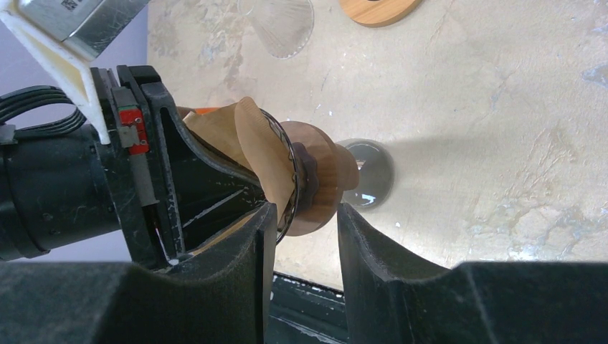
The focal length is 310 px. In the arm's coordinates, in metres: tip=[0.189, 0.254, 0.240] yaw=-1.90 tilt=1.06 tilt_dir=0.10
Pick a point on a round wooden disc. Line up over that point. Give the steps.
Round wooden disc: pixel (378, 13)
Where the gripper would land: (436, 195)
Error right in the picture ≈ -0.056 m
Error up in the picture ≈ 0.209 m
Picture right, in the arm's axes = (cos(yaw), sin(yaw)) = (cos(-1.90), sin(-1.90)) = (-0.323, -0.946)
Picture up, in the arm's axes = (-sin(yaw), cos(yaw)) = (0.946, -0.323)
Move = error right × picture right + error up × picture up = -0.056 × (-0.323, -0.946) + 0.209 × (0.946, -0.323) = (0.216, -0.015) m
New position = tip + move = (0.189, 0.254) + (0.216, -0.015) = (0.405, 0.239) m
Distance to move = √(0.216² + (-0.015)²) = 0.217 m
Already lined up (within 0.02 m)? 0.217 ≥ 0.02, so no
